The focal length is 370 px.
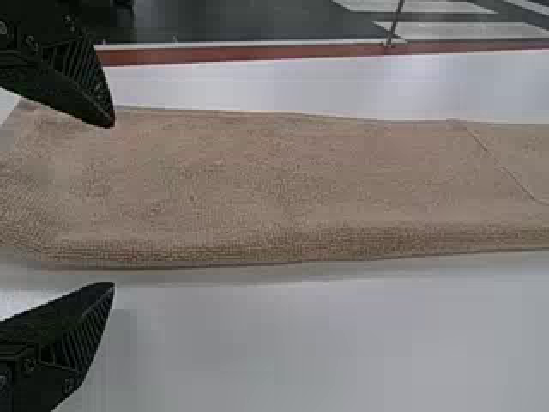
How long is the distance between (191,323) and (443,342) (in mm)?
138

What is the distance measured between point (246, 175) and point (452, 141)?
0.701 ft

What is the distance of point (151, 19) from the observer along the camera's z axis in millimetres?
3174

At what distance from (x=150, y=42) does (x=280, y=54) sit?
99.4cm

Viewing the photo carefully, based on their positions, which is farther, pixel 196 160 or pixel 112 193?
pixel 196 160

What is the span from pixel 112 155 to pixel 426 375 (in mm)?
259

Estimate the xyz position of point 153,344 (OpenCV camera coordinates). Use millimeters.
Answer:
(-61, 69, 182)

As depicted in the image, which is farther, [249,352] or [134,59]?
[134,59]

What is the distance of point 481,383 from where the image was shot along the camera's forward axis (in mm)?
198

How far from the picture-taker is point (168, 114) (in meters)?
0.344

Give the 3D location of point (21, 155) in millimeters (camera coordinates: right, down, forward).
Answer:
(-189, -38, 264)

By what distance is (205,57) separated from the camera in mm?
2631

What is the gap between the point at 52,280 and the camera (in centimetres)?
20.1

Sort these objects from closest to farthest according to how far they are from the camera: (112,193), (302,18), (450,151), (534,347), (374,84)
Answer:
(534,347)
(112,193)
(450,151)
(374,84)
(302,18)

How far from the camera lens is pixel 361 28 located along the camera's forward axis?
367.4 cm

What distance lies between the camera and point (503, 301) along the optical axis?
0.239 m

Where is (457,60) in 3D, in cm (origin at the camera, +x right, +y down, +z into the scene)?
(26.7, -21.3, 55.6)

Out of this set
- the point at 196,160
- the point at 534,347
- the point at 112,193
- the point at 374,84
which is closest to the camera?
the point at 534,347

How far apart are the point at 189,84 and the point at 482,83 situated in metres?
0.390

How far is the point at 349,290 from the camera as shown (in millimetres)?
225

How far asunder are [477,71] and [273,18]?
3.501 m

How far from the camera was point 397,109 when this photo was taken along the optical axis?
42.1 cm

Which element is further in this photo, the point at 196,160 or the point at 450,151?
the point at 450,151
